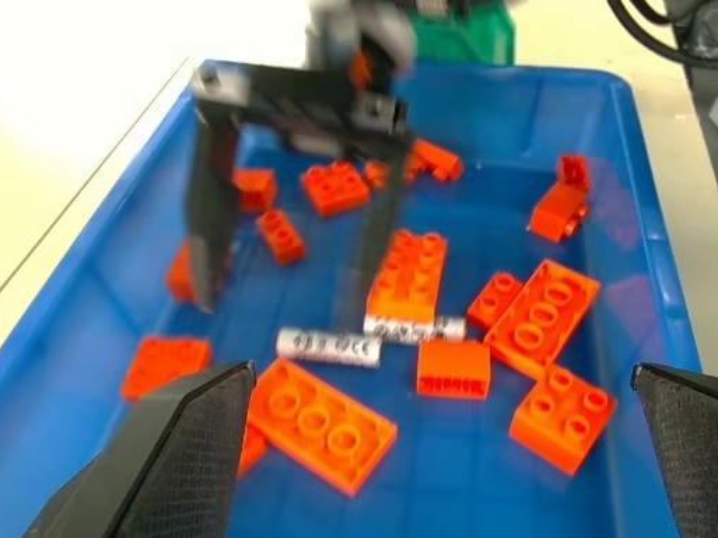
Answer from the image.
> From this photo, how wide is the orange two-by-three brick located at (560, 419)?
0.029 metres
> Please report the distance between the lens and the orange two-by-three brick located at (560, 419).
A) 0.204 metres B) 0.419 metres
A)
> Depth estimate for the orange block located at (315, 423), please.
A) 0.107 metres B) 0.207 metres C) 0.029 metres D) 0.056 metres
B)
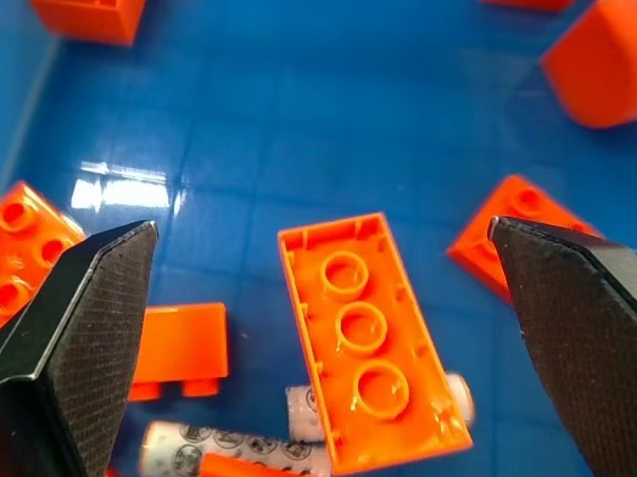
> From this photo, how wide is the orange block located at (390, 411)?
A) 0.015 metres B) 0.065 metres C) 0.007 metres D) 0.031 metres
D)
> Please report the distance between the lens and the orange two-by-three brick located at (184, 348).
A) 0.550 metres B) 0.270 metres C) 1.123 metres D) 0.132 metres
D)
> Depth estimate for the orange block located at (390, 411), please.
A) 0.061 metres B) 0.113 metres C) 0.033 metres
B)
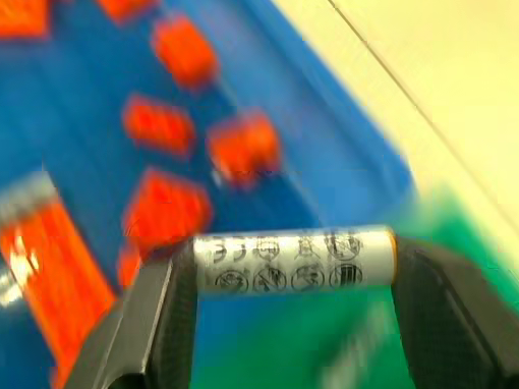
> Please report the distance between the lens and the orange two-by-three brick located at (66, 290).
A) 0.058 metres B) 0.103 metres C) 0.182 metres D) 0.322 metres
C)
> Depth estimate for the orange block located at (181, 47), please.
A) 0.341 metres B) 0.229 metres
B)
